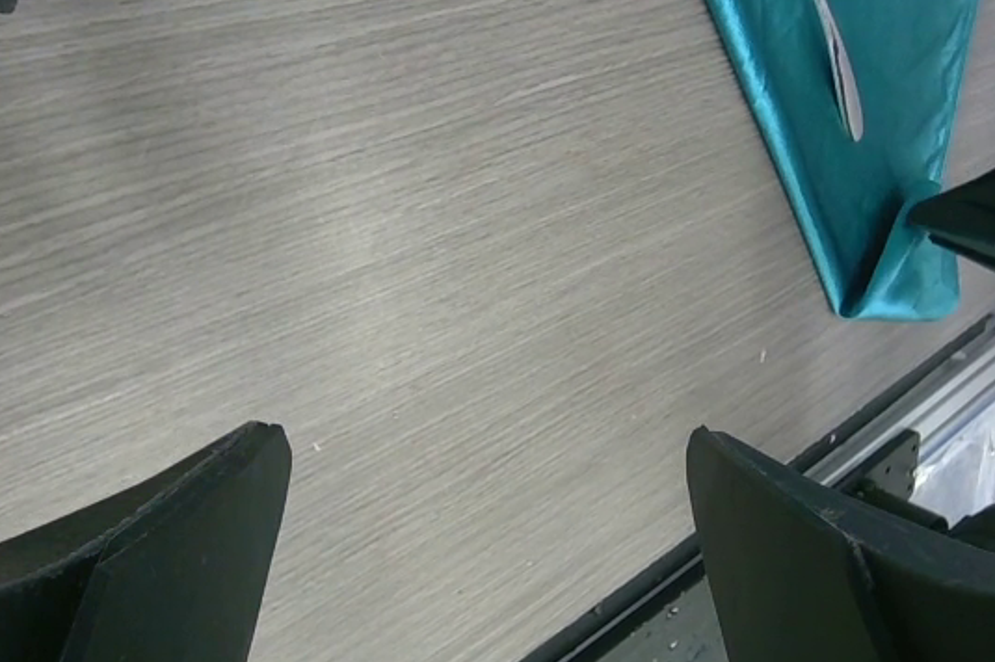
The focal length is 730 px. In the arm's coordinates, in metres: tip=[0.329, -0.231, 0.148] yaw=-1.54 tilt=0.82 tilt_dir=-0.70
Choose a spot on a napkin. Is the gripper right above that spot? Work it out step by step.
Napkin: at (882, 142)
Going straight down, the gripper lands at: (263, 309)
Offset right in the picture ≈ 0.391 m
Offset up in the picture ≈ 0.051 m
Picture right, in the arm's axes = (cos(yaw), sin(yaw)) = (cos(-1.54), sin(-1.54)) = (0.031, -1.000)
Picture up, in the arm's axes = (-sin(yaw), cos(yaw)) = (1.000, 0.031)
Move = offset right * picture right + offset up * picture up = 0.391 * (0.031, -1.000) + 0.051 * (1.000, 0.031) = (0.063, -0.389) m
New position = tip + move = (0.329, -0.231) + (0.063, -0.389) = (0.392, -0.620) m
Distance to move = sqrt(0.063^2 + (-0.389)^2) = 0.394 m
Lined up (within 0.02 m)? 0.394 >= 0.02, so no
